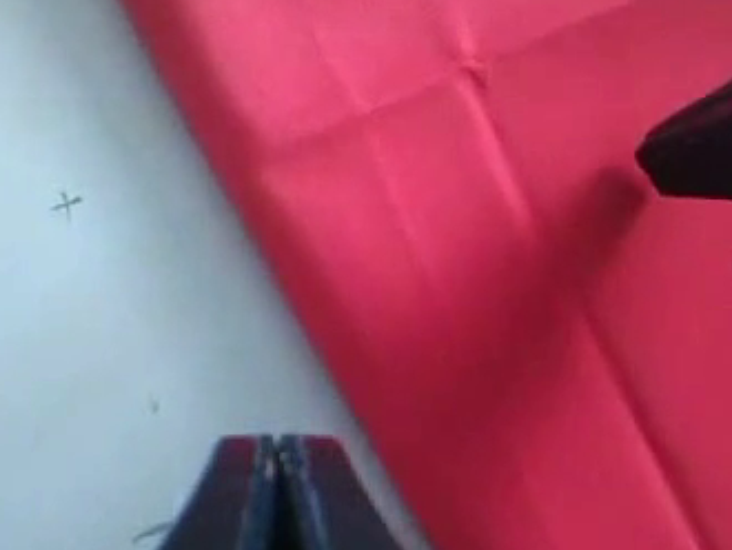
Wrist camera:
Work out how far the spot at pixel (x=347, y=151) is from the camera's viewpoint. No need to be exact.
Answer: 36cm
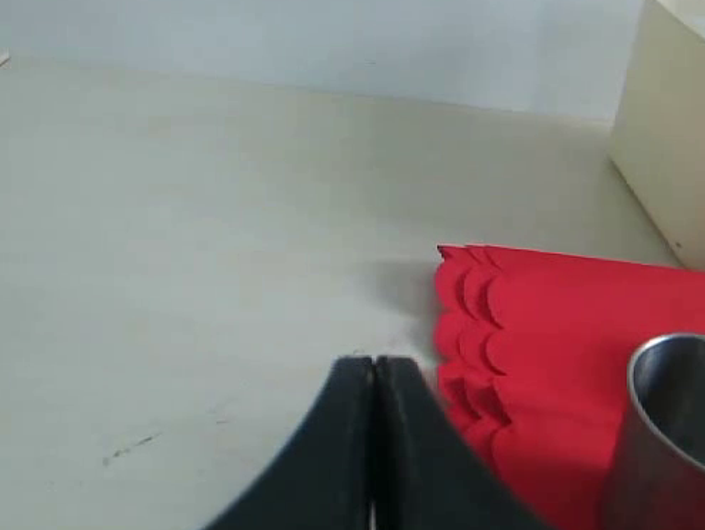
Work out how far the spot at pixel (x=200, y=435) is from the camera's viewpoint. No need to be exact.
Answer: 33cm
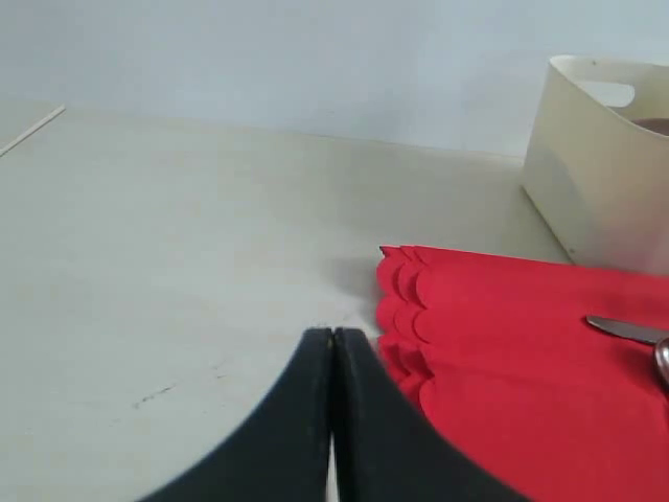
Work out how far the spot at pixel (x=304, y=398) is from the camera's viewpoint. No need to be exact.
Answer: 8cm
